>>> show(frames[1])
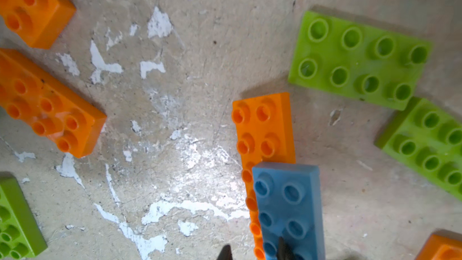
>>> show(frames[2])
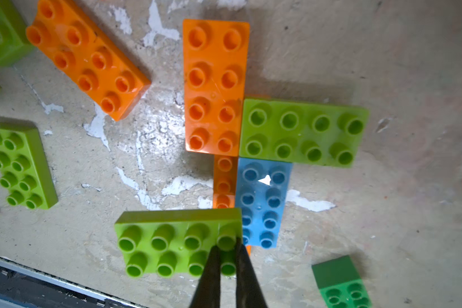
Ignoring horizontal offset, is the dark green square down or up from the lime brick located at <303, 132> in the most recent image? Down.
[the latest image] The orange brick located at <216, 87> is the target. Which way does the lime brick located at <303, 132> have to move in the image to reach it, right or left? Left.
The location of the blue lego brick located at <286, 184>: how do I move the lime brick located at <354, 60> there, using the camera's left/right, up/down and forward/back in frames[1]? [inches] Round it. Left by 1 inch, down by 2 inches, back by 0 inches.
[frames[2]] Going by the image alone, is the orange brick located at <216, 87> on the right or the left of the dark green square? Left.
